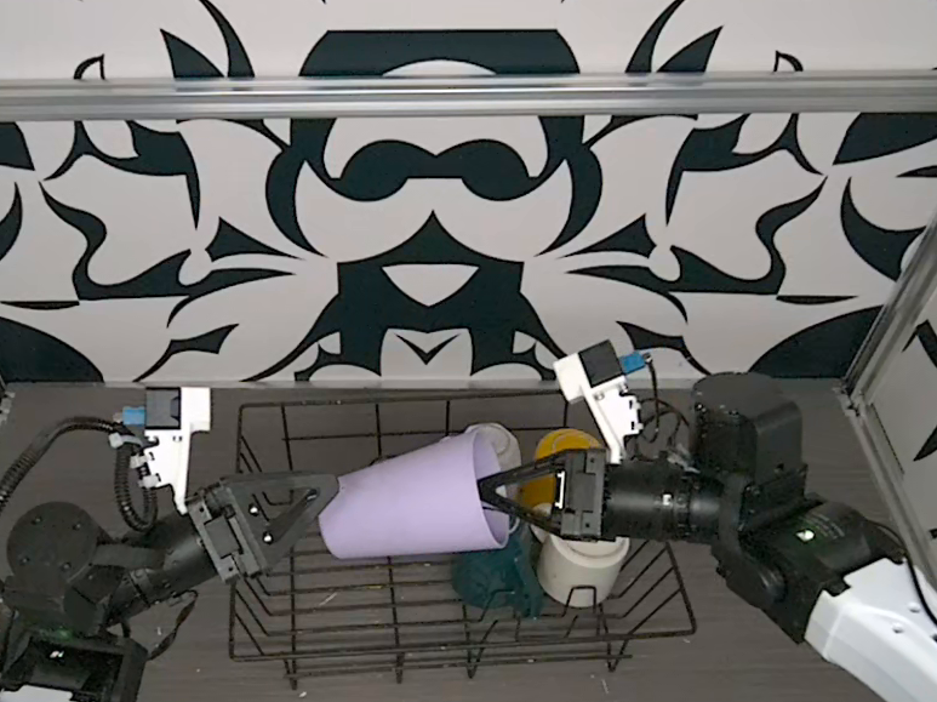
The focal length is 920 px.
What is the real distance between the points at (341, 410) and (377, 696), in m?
0.33
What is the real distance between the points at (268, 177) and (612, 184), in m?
0.40
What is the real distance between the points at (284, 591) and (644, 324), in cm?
59.6
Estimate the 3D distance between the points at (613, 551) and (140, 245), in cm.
66.9
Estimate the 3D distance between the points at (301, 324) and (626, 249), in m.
0.42
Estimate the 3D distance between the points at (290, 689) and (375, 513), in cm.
33.2
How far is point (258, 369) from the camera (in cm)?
127.1
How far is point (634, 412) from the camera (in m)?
0.68
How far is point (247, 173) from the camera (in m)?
1.04
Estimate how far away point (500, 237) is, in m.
1.11
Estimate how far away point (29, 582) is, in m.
0.56
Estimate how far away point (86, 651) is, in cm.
62.3
